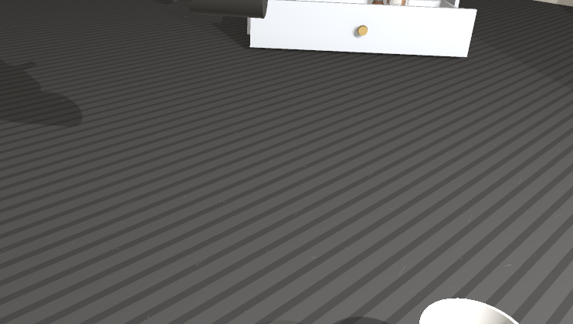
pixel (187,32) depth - 161.7 centimeters
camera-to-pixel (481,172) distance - 87.7 centimeters
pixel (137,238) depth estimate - 65.9 centimeters
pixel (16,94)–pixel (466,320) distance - 98.3 centimeters
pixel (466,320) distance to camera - 45.9 centimeters
